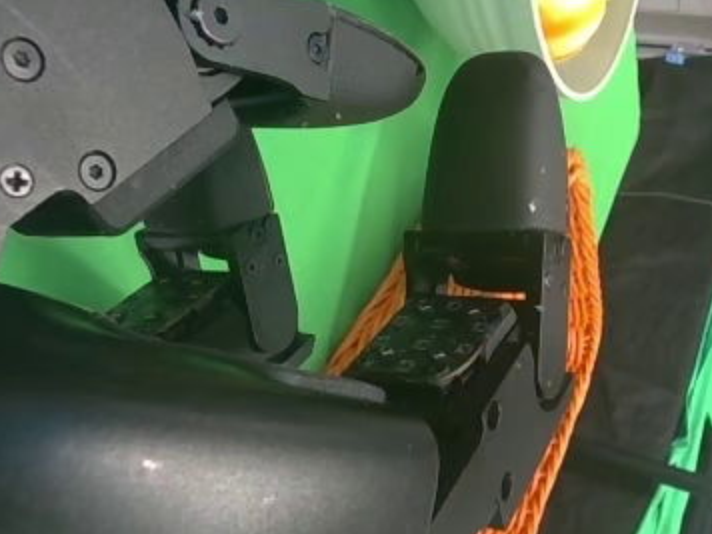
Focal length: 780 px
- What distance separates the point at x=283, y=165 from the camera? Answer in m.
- 0.333 m
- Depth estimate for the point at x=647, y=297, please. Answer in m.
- 1.007 m
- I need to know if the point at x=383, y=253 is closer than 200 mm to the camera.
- no
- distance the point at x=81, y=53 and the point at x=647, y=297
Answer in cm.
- 99.3 cm
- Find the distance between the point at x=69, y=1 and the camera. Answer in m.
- 0.111 m
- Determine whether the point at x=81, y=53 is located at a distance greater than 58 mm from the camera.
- yes
